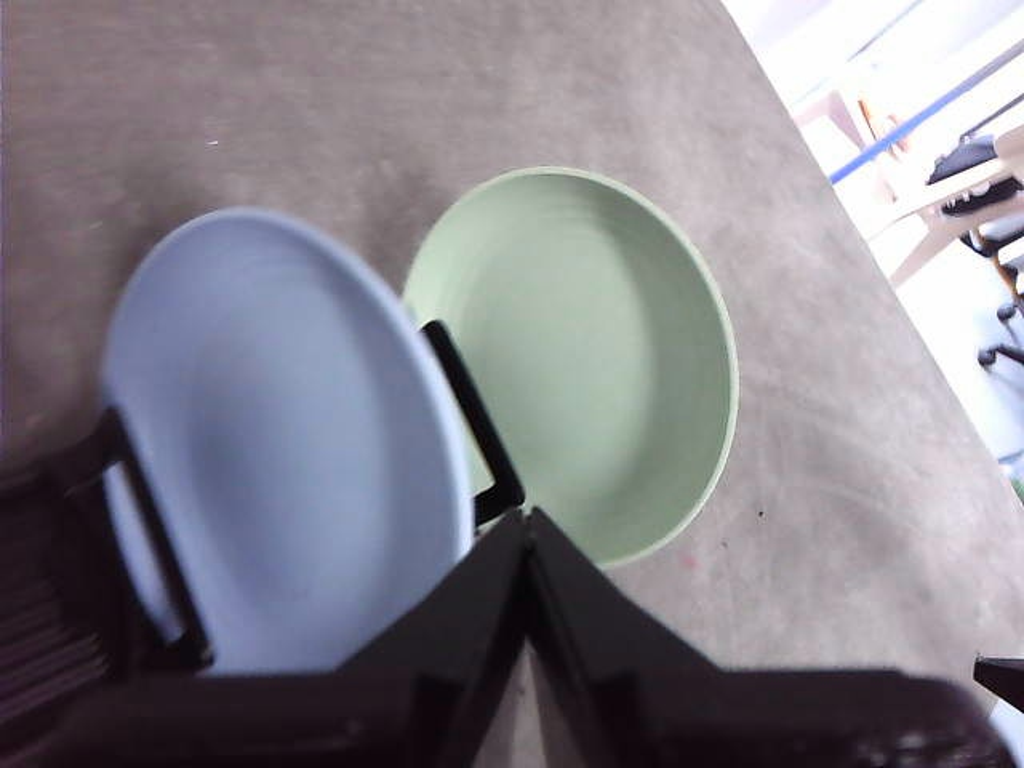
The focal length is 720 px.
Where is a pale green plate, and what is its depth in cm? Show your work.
Location: (592, 360)
Edge pixels: (491, 179), (695, 514)
Size in pixels = sqrt((695 - 491)^2 + (514 - 179)^2) = 392 px
True size ≈ 18.8 cm
Depth = focal length * true size / size in pixels = 720 * 18.8 / 392 = 34.5 cm
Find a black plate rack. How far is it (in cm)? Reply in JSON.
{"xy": [477, 415], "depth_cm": 38.1}
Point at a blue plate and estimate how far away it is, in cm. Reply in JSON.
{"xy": [274, 434], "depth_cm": 30.1}
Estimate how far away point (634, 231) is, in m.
0.339
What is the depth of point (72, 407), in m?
0.355
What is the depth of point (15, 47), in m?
0.410
